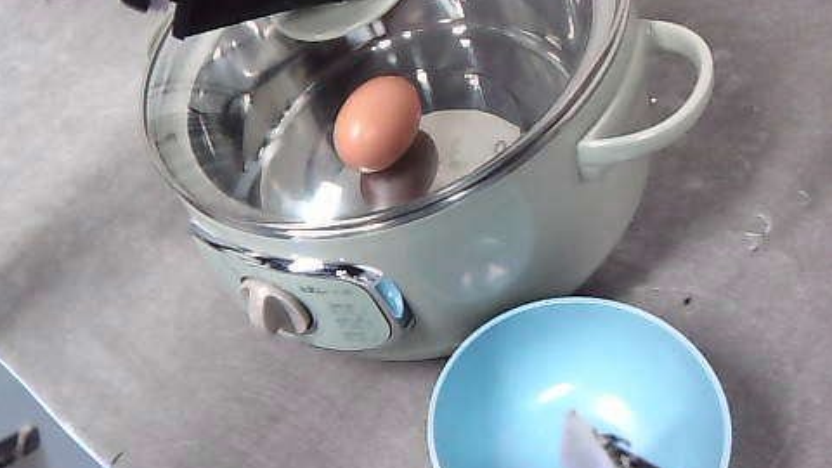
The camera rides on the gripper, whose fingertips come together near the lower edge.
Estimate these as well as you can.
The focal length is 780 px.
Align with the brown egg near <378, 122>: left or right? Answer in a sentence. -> With respect to the fingers, the brown egg near <378, 122> is located on the right.
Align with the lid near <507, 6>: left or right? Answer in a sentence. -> With respect to the fingers, the lid near <507, 6> is located on the right.
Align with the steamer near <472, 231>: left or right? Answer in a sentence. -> With respect to the fingers, the steamer near <472, 231> is located on the right.
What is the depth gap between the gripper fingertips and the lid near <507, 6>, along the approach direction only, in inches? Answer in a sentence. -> Moving straight along its axis, the tool tip reaches the level of the lid near <507, 6> after 12.3 in.
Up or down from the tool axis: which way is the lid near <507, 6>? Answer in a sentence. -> For pointing at the lid near <507, 6>, the required vertical shift in the gripper's own frame is up.
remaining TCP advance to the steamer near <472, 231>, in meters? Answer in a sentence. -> The along-axis distance from the fingertips to the steamer near <472, 231> works out to 0.194 m.
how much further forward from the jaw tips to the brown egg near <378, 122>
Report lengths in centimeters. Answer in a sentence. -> The forward offset of the brown egg near <378, 122> from the gripper's fingertips along the gripper's axis is 30.2 cm.
